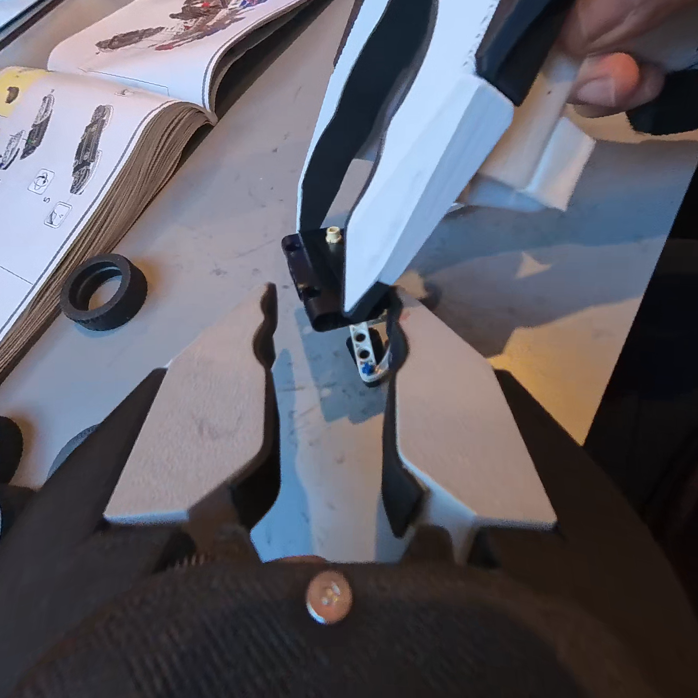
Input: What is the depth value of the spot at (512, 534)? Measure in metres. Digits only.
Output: 0.064
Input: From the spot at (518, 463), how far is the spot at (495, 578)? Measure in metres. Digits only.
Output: 0.024
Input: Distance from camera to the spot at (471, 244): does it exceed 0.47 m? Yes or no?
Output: no
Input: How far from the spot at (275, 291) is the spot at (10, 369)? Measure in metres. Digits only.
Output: 0.180
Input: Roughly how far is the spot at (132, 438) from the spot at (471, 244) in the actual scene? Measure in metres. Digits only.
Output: 0.168
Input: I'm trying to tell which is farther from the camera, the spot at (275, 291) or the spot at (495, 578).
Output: spot at (275, 291)
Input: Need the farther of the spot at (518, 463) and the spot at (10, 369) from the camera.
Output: spot at (10, 369)
